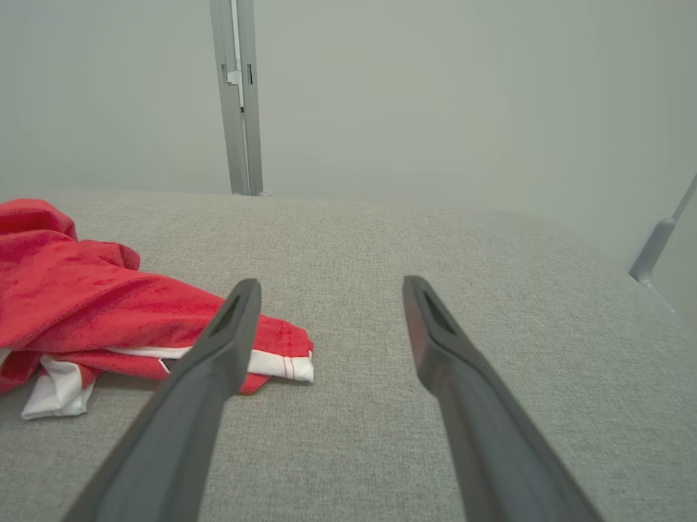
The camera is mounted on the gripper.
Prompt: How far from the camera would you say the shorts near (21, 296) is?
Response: 18.6cm.

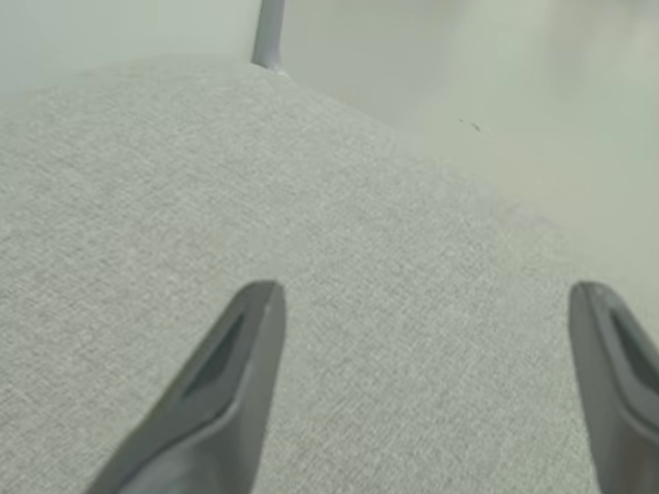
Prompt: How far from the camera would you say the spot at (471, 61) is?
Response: 166.6cm.

